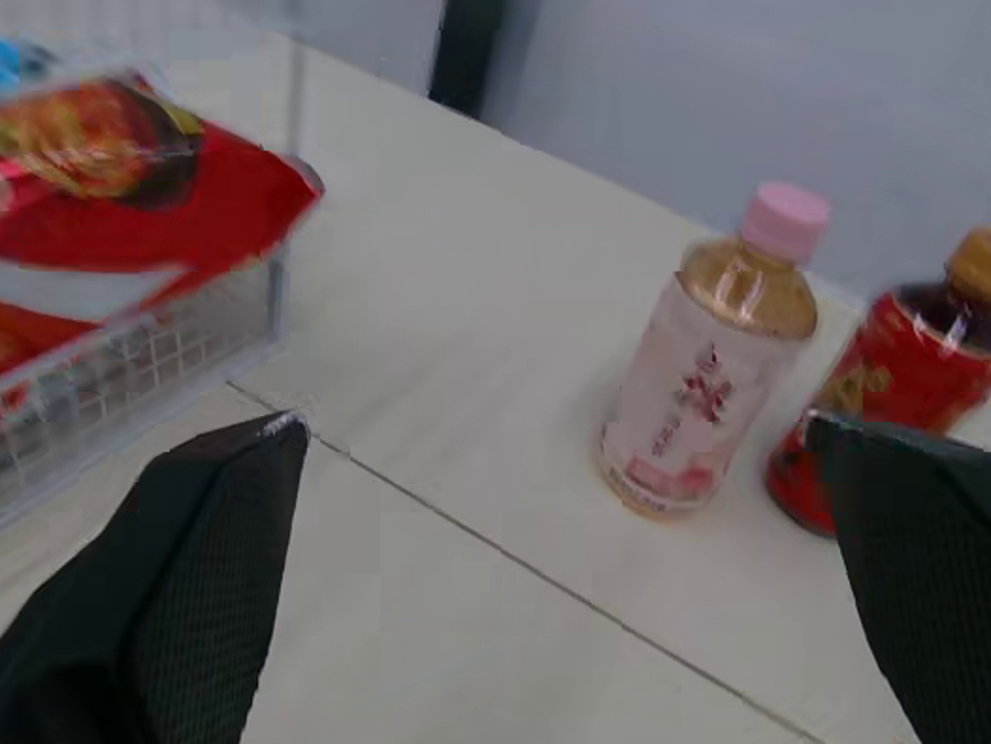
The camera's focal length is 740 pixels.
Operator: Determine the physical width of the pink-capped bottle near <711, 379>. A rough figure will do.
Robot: ~0.06 m
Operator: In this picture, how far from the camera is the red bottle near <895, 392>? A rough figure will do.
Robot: ~0.31 m
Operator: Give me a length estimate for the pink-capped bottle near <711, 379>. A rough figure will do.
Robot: ~0.16 m
